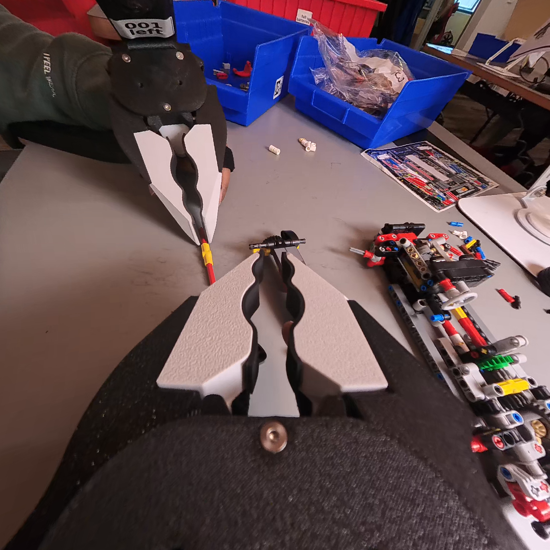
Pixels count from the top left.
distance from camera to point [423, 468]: 1.8 in
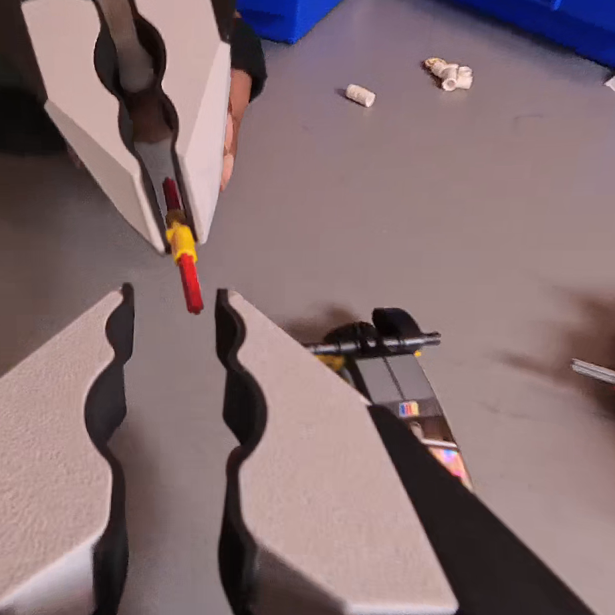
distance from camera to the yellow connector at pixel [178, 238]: 6.5 in
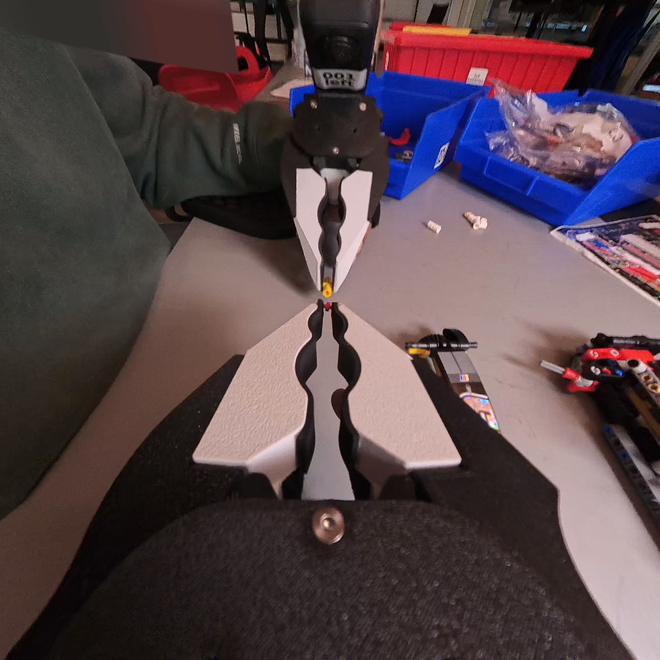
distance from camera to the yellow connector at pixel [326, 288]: 9.3 in
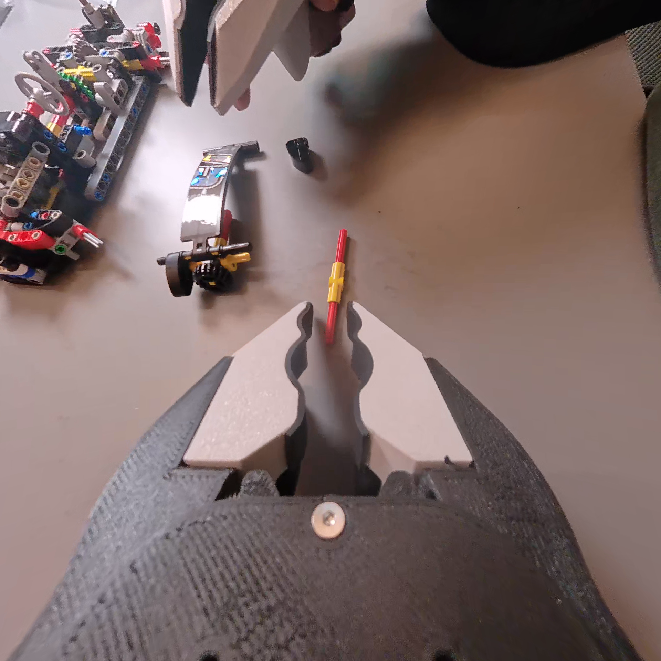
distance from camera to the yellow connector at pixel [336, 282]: 6.1 in
